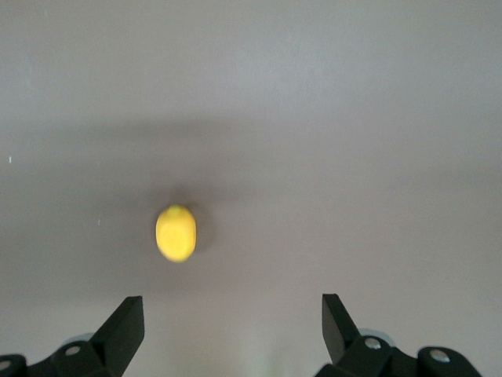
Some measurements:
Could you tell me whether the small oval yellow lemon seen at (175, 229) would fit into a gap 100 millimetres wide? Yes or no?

yes

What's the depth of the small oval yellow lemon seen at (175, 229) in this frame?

0.451 metres

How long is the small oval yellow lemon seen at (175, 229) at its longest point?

0.087 metres

